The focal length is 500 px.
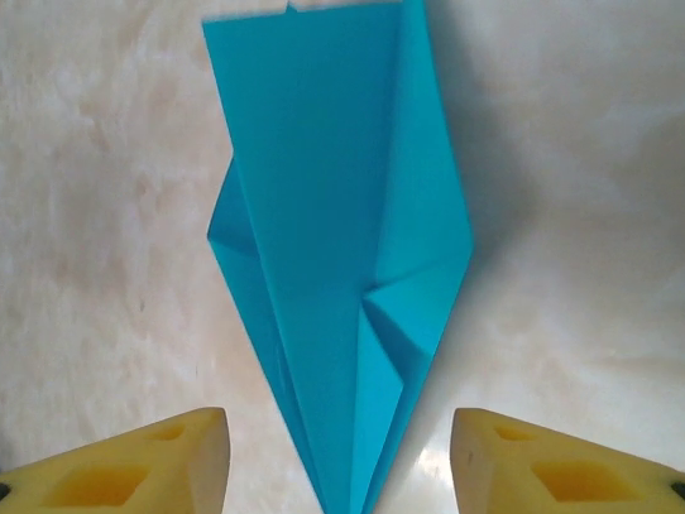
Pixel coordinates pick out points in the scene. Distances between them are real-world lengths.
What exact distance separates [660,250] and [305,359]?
104 millimetres

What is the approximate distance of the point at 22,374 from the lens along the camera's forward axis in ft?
1.289

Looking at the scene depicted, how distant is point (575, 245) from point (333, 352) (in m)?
0.079

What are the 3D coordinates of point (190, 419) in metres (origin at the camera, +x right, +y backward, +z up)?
(-0.026, -0.084, -0.028)

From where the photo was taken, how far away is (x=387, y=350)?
0.515ft

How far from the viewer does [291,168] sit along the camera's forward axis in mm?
142

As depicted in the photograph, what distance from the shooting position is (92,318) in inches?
12.52

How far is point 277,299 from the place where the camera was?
15.0 centimetres

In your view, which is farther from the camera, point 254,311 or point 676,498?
point 254,311

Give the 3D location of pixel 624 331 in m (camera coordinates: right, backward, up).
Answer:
(0.075, -0.132, -0.020)

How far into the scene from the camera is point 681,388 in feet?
0.407

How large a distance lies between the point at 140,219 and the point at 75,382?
136 mm

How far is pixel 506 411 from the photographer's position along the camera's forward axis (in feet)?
0.498

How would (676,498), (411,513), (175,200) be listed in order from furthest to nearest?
1. (175,200)
2. (411,513)
3. (676,498)

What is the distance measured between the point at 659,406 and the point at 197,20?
9.93 inches

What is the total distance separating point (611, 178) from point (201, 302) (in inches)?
7.35

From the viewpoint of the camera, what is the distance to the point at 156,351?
10.69 inches

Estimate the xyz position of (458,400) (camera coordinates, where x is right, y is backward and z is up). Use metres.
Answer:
(0.037, -0.161, -0.046)

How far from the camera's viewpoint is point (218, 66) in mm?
133

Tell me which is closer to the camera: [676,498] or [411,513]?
[676,498]

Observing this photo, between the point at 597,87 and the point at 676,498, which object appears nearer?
the point at 676,498

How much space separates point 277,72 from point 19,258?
0.360m

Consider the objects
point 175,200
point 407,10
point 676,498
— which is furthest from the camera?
point 175,200
